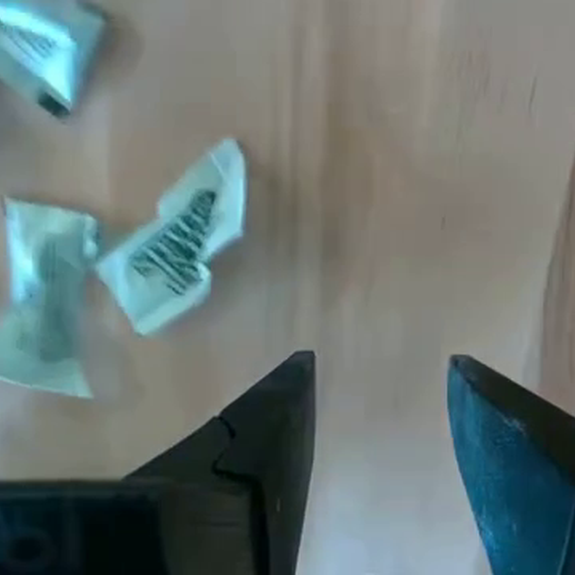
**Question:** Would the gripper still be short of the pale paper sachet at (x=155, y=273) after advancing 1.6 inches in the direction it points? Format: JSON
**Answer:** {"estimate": true}

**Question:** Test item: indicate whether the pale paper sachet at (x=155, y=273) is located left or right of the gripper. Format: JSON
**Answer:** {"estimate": "left"}

